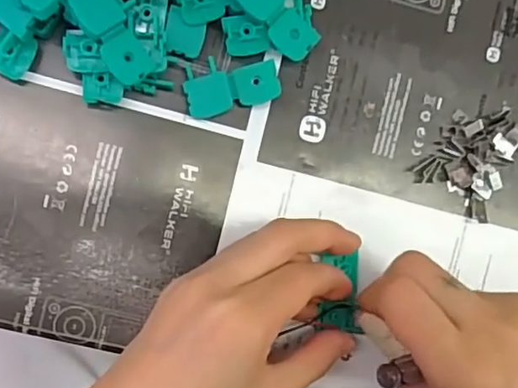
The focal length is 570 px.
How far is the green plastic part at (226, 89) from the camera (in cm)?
26.2
